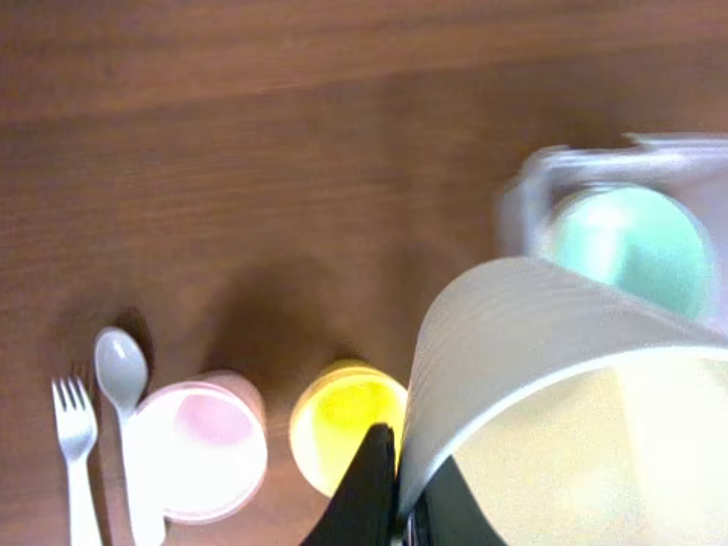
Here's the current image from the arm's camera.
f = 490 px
Find the distance between the spot at pixel (549, 176) and the spot at pixel (516, 414). (Unit: centimeters) Roughly 25.3 cm
Depth to the spot at pixel (246, 208), please. (Unit: centimeters) Roughly 35.0 cm
I want to know how far the spot at pixel (516, 414) is from the camera. (Unit: centimeters) Roughly 14.1 cm
